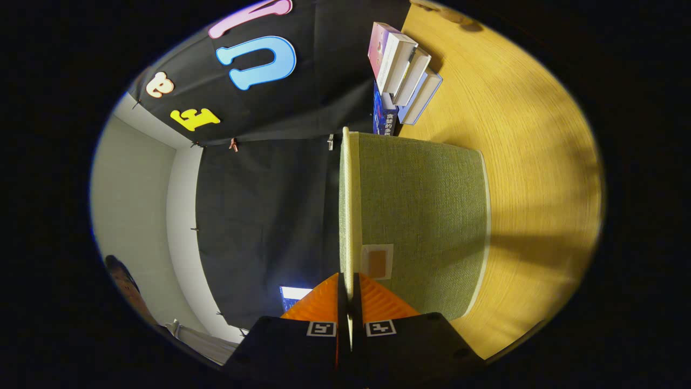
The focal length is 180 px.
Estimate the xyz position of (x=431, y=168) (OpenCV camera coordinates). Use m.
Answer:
(0.079, -0.037, 0.157)

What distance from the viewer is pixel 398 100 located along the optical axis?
291 mm

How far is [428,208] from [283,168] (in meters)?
1.03

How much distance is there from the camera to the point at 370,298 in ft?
0.33

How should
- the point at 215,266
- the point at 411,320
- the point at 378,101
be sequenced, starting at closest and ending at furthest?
the point at 411,320 < the point at 378,101 < the point at 215,266

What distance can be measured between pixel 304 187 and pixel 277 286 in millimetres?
739

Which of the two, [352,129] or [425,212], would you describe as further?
[352,129]

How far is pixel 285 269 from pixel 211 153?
1.18m

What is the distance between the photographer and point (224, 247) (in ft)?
3.11

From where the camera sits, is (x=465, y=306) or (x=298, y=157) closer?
(x=465, y=306)

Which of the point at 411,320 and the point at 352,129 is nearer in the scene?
the point at 411,320

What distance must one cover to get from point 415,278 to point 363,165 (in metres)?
0.13

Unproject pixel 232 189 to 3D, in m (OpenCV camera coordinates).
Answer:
(-0.800, -0.094, 1.020)

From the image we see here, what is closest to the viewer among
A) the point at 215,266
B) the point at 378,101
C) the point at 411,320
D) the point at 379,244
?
the point at 411,320

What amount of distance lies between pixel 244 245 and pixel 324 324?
45.04 inches

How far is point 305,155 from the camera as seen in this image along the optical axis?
103.3cm

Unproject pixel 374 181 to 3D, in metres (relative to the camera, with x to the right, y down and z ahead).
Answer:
(0.020, -0.019, 0.148)

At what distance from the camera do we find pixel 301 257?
3.173 feet

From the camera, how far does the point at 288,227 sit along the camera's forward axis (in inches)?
38.85

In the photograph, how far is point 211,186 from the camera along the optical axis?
3.351 feet

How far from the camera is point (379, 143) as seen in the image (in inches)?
5.90

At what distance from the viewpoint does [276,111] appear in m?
0.79

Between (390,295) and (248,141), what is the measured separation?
1345 mm
